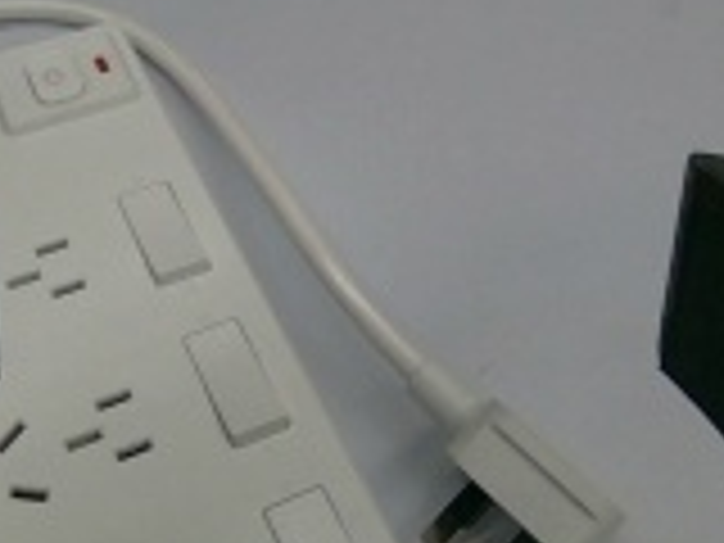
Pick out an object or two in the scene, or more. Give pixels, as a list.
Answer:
- thin cord (305, 228)

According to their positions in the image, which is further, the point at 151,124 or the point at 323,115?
the point at 323,115

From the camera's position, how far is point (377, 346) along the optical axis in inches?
9.26

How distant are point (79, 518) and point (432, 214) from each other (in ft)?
0.429

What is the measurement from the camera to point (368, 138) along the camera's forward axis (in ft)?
0.964

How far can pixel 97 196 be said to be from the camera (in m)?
0.242

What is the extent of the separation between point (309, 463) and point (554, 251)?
104 millimetres

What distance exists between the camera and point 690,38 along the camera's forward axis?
332mm

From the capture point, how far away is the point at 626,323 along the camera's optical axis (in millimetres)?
269

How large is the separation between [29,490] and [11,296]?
0.048m

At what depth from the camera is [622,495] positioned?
0.798 feet

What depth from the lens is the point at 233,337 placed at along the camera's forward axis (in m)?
0.225

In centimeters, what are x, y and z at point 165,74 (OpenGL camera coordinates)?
(-6.1, 6.1, -29.7)

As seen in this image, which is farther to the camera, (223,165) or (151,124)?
(223,165)

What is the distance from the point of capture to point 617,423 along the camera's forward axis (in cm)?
25.3

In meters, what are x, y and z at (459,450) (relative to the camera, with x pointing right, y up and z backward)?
(0.020, -0.037, -0.211)

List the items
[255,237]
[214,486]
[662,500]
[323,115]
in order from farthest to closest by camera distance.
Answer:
[323,115] → [255,237] → [662,500] → [214,486]

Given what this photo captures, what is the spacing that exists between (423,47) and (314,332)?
0.111 meters
